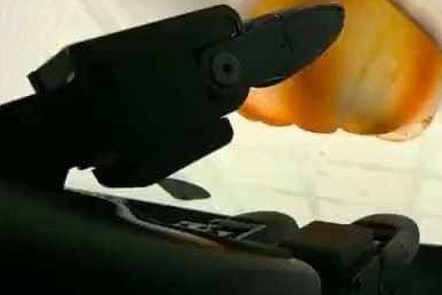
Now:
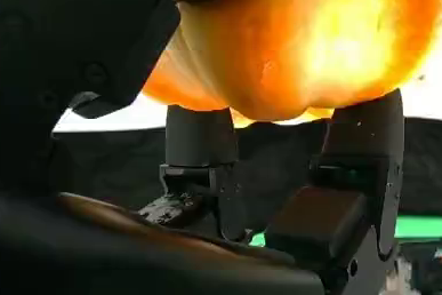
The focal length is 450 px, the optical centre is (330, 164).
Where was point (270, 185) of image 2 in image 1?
out of view
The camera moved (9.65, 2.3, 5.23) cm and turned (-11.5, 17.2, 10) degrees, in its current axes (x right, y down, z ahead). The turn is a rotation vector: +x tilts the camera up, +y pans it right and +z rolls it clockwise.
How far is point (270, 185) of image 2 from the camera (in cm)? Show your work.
Same point in image 1: out of view, so can't triangulate
Estimated depth ≈ 78.0 cm
